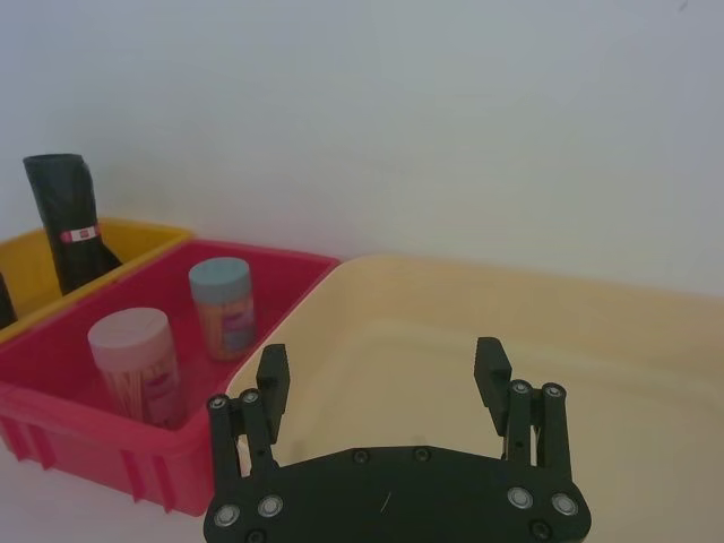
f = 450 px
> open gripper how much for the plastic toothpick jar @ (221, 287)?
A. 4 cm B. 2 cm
A
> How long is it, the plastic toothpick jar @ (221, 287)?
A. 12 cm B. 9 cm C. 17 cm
B
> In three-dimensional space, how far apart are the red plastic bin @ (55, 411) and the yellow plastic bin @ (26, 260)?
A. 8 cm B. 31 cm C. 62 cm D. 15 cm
B
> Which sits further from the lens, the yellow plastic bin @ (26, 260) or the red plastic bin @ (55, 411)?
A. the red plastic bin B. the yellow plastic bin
B
